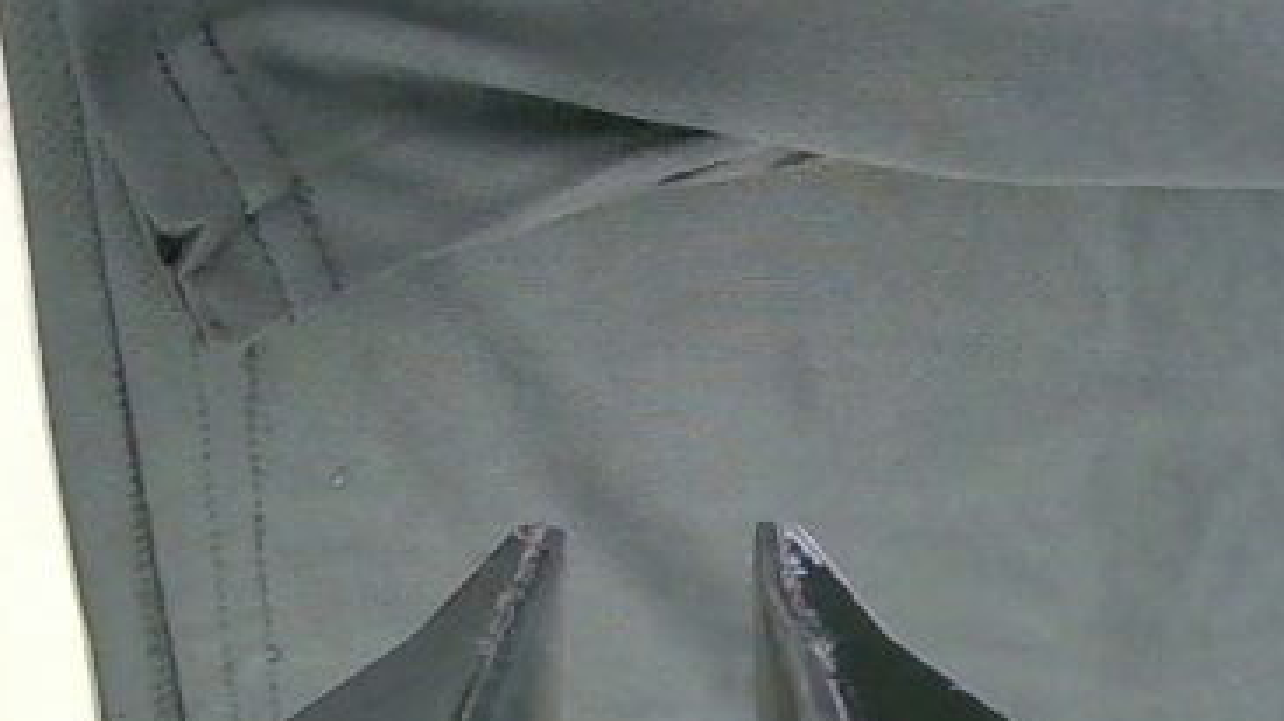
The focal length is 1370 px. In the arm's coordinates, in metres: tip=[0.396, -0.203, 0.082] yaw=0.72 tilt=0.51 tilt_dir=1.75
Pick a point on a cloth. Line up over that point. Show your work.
Cloth: pixel (1037, 75)
Spot straight below the gripper: (540, 330)
Error right in the picture ≈ 0.071 m
Error up in the picture ≈ 0.037 m
Picture right, in the arm's axes = (cos(yaw), sin(yaw)) = (cos(0.72), sin(0.72)) = (0.752, 0.659)
Picture up, in the arm's axes = (-sin(yaw), cos(yaw)) = (-0.659, 0.752)
Move = error right * picture right + error up * picture up = 0.071 * (0.752, 0.659) + 0.037 * (-0.659, 0.752) = (0.029, 0.075) m
New position = tip + move = (0.396, -0.203) + (0.029, 0.075) = (0.425, -0.128) m
Length of the move = sqrt(0.029^2 + 0.075^2) = 0.080 m
Lined up already (within 0.02 m)? 0.080 >= 0.02, so no
